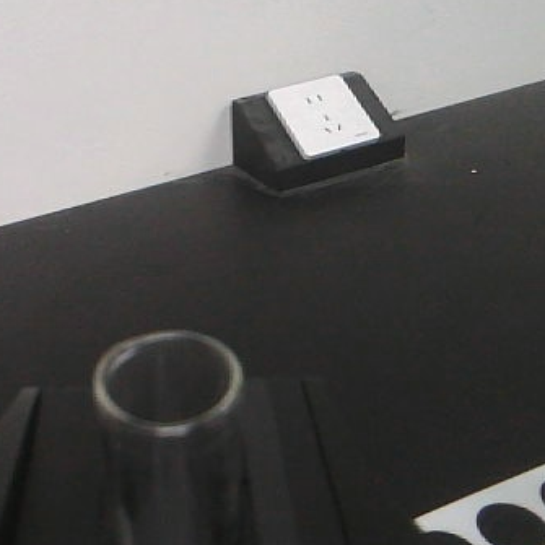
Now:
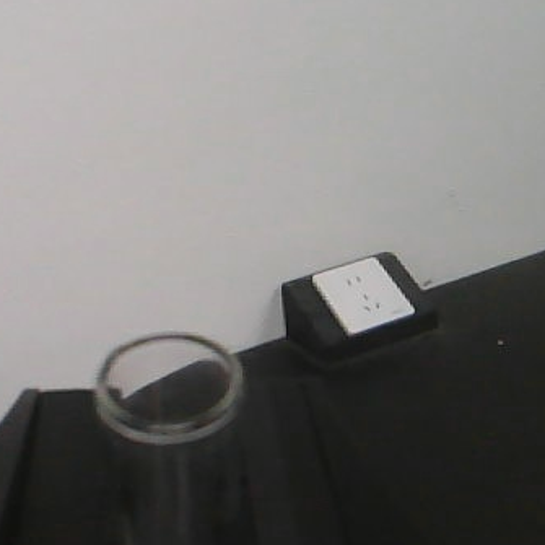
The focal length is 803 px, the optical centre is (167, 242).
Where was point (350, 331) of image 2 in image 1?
[307, 153]
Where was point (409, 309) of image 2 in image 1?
[373, 133]
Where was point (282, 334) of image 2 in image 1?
[229, 160]
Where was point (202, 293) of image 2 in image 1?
[138, 105]
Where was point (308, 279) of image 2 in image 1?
[262, 96]
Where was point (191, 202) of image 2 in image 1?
out of view
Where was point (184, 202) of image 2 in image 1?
out of view
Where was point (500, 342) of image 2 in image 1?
[474, 172]
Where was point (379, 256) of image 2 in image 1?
[345, 75]
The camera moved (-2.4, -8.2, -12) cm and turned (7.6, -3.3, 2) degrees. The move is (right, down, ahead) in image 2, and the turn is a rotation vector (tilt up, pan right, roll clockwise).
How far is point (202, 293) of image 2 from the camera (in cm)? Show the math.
Same point in image 1: (138, 105)
Lens distortion: small
Corrected for the turn = (138, 105) rotated by (-7.6, 3.3, -2) degrees = (182, 213)
Disparity in y = 213 - 293 = -80 px
Pixels from centre = 213 - 242 = -29 px
Depth = (focal length * move down - pixels from centre * move ahead) / disparity = (803 * (-8.2) - (-29) * (-12)) / (-80) = (-6584.6 - 348) / (-80) = -6932.6 / (-80) = 86.7 cm
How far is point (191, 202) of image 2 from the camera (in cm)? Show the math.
Same point in image 1: out of view, so can't triangulate
Depth ~ 84.1 cm
